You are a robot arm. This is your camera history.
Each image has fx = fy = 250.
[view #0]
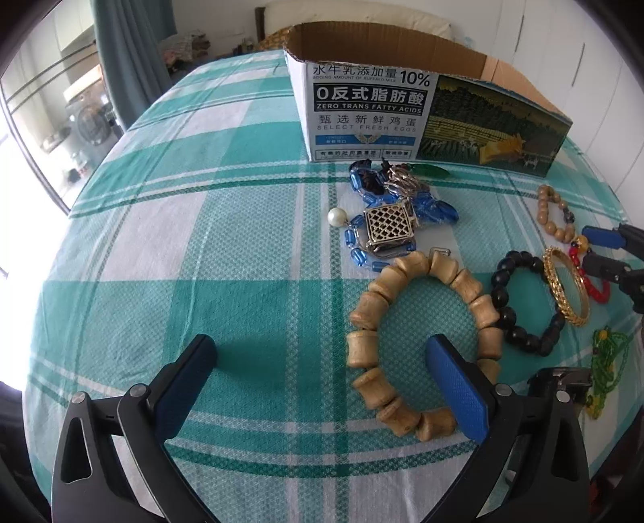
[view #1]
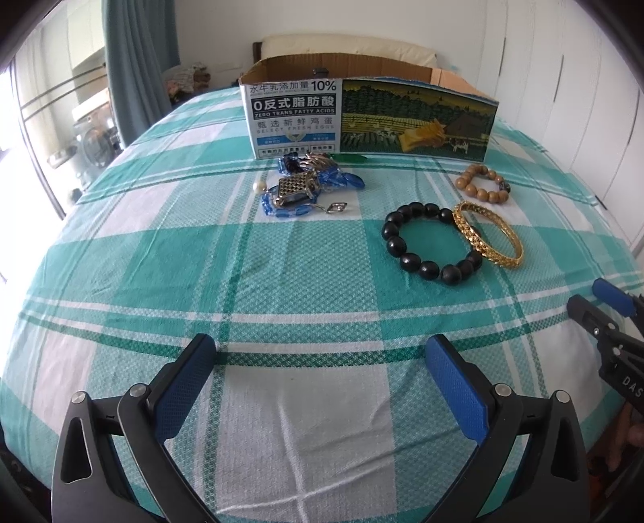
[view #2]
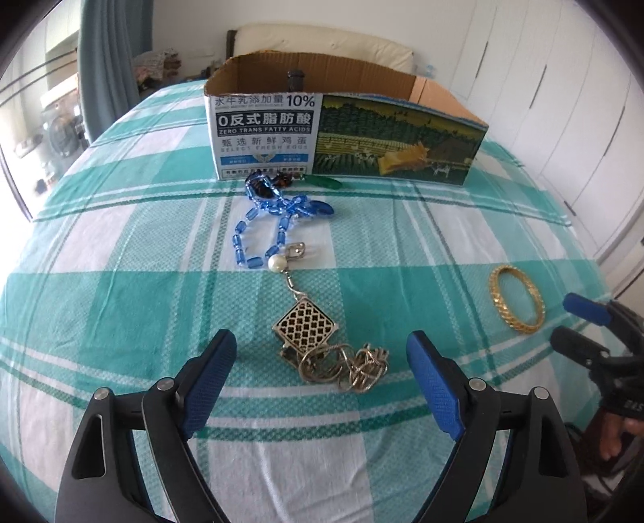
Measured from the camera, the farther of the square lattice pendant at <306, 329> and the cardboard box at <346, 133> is the cardboard box.
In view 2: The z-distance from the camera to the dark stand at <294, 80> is 0.244 m.
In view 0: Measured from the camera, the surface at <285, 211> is 0.154 m away.
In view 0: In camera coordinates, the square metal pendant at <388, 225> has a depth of 0.132 m.
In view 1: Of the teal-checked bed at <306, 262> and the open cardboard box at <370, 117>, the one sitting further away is the open cardboard box.
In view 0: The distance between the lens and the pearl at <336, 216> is 0.142 m.
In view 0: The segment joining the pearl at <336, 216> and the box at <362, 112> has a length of 0.077 m.
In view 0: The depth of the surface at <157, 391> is 0.063 m.
